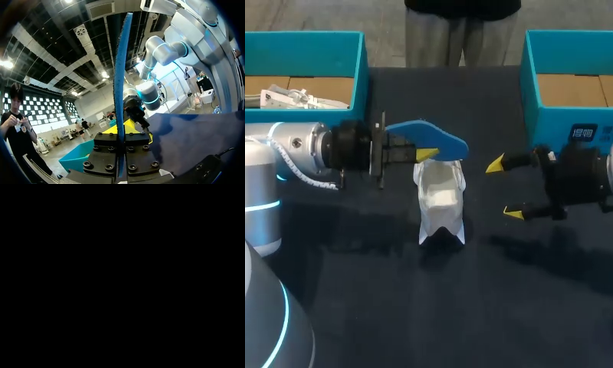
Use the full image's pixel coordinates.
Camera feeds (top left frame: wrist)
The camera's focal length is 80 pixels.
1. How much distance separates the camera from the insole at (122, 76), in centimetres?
Somewhere near 6.2 cm.
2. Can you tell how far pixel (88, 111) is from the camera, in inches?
About 296.4 in.
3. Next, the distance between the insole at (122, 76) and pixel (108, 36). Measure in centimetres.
~570.0 cm
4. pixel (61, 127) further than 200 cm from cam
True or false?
True.
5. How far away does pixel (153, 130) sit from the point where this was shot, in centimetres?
I'd say 57.1 cm.
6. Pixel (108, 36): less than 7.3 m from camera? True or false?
True.
